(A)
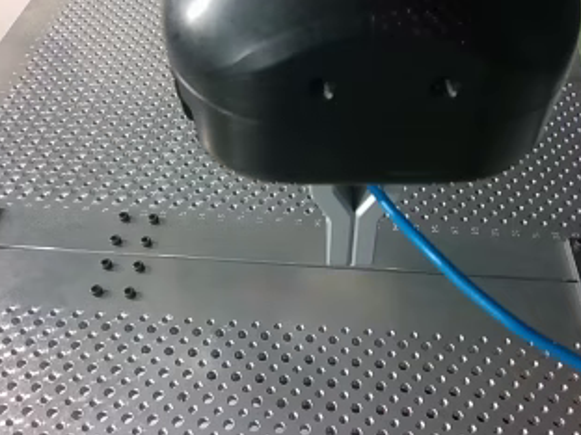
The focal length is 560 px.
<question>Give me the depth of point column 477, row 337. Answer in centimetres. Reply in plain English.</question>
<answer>It's roughly 48.9 cm from the lens.</answer>
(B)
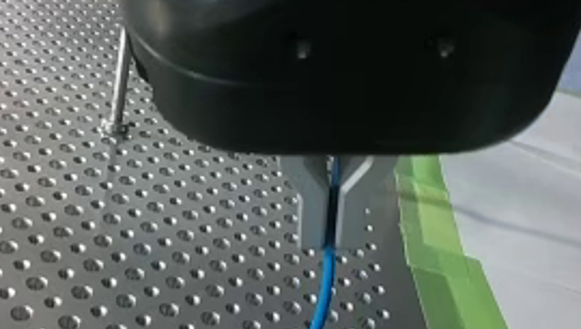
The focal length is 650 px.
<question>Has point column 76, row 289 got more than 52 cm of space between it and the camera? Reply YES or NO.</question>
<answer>NO.</answer>
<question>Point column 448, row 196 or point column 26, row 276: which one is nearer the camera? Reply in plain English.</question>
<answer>Point column 26, row 276 is closer to the camera.</answer>
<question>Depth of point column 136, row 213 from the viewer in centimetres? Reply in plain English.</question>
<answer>Roughly 36.0 cm.</answer>
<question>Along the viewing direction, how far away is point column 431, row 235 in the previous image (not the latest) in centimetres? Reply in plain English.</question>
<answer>Maybe 56.5 cm.</answer>
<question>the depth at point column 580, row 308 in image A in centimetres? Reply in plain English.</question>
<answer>Maybe 50.9 cm.</answer>
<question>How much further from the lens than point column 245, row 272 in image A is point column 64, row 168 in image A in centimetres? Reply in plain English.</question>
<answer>9.5 cm behind.</answer>
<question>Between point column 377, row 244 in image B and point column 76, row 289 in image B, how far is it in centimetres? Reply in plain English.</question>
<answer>Straight line: 18.3 cm.</answer>
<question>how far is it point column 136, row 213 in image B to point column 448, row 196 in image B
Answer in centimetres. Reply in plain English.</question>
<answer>23.5 cm</answer>
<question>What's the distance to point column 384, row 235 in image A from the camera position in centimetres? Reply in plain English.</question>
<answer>It's roughly 56.6 cm from the lens.</answer>
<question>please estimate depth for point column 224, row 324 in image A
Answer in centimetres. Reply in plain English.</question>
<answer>Approximately 50.1 cm.</answer>
